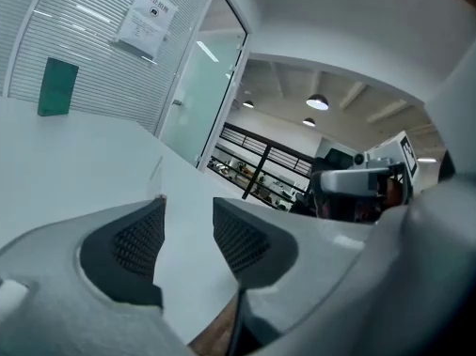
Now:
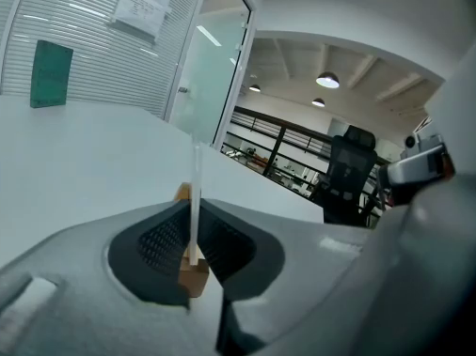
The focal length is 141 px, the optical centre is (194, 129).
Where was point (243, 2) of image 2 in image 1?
[240, 25]
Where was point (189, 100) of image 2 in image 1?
[184, 111]
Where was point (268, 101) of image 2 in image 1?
[260, 118]
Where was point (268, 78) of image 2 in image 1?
[262, 95]
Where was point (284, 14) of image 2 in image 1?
[279, 38]
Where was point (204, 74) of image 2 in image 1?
[198, 90]
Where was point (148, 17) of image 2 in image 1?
[148, 38]
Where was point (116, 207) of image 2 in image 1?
[111, 205]
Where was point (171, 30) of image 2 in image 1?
[169, 51]
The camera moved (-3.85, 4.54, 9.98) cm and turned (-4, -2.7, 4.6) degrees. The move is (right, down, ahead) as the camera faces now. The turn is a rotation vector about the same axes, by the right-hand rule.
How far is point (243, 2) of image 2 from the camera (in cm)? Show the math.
Match in image 1: (240, 25)
Lens distortion: too large to triangulate
Estimated depth ≈ 144.1 cm
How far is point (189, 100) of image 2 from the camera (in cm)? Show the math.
Match in image 1: (184, 111)
Lens distortion: small
With the camera's turn undone = (184, 111) rotated by (4, 2.7, -4.6) degrees = (189, 102)
Shift in y = 102 - 100 = 2 px, too small to triangulate
Estimated depth ≈ 227.1 cm
